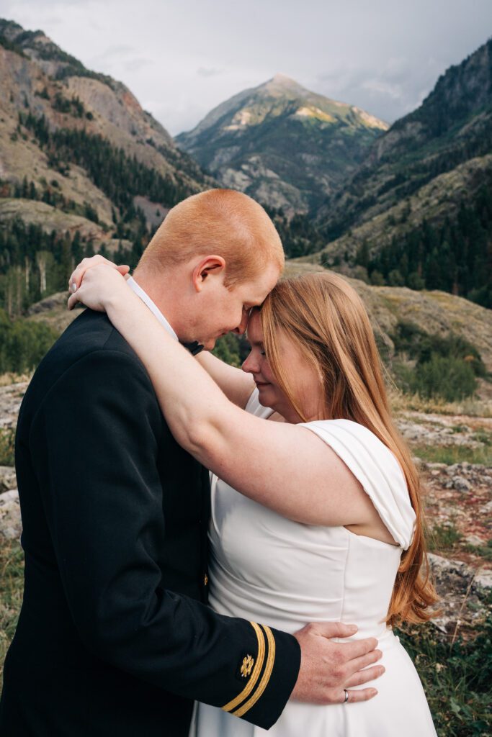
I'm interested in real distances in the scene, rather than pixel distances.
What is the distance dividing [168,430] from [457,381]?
16541 mm

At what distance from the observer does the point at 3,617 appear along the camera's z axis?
409 cm

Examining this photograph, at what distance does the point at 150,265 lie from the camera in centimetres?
209

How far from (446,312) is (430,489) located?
17441 millimetres

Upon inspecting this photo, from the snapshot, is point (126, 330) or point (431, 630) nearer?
point (126, 330)

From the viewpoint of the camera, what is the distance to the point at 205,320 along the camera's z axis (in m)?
2.17

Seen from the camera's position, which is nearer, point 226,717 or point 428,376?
point 226,717

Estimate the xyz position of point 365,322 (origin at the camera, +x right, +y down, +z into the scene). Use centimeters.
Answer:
(49, -19, 225)

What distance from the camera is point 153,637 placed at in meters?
1.50

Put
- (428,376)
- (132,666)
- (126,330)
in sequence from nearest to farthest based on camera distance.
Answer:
1. (132,666)
2. (126,330)
3. (428,376)

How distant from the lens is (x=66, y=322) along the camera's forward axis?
3091 centimetres

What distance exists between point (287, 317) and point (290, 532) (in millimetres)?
853

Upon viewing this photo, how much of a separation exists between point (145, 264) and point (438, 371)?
51.4 feet

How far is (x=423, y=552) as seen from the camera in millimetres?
2314

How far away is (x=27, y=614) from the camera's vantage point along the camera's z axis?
181cm

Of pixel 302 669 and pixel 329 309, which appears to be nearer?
pixel 302 669

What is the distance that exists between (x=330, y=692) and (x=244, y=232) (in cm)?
161

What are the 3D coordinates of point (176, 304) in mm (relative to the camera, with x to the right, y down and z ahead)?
(-259, -242, 2082)

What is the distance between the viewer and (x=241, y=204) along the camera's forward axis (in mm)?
2072

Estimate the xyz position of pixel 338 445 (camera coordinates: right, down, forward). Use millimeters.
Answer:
(297, 250, 1788)

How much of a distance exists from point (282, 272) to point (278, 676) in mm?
1571

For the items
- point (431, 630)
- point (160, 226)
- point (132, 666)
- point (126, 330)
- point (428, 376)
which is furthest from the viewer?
point (428, 376)

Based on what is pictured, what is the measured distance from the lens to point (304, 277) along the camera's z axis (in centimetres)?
233
